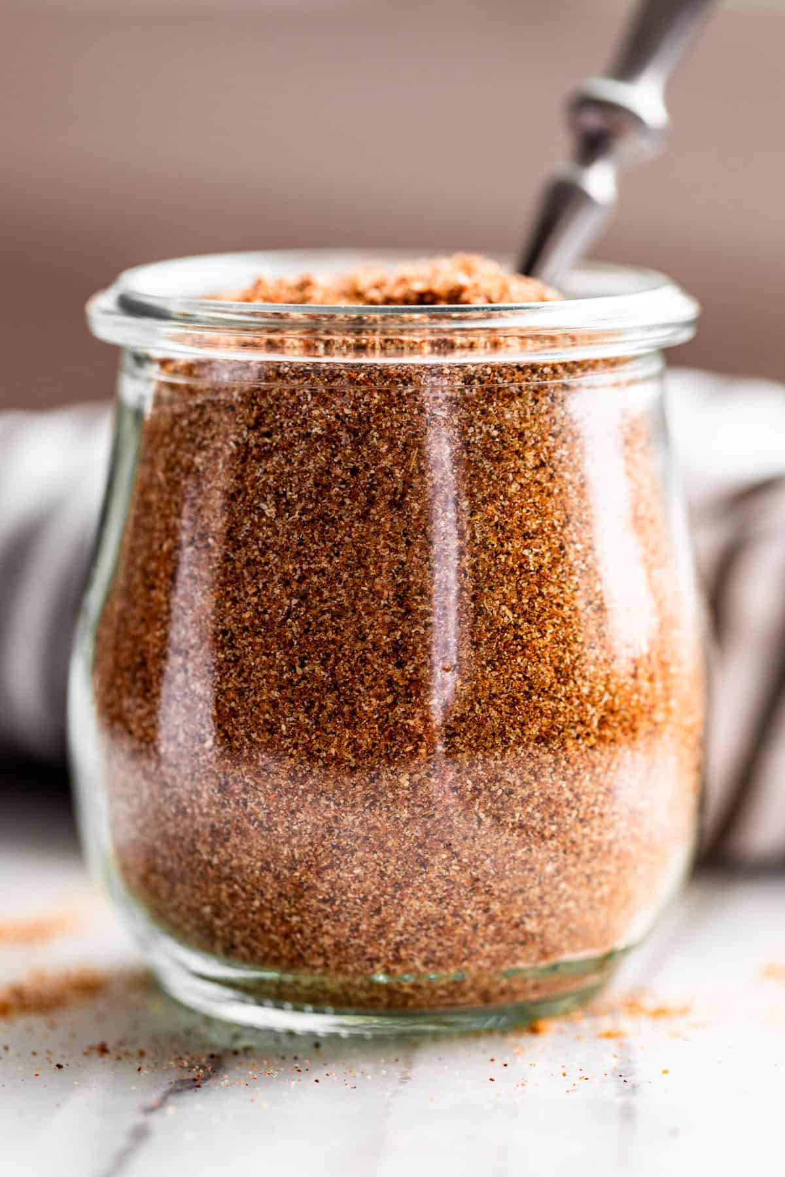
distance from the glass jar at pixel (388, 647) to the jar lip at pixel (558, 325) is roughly thirty-nine millimetres
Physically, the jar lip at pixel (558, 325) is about sixty-seven millimetres in length.
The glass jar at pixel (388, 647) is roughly sixty-eight millimetres across.
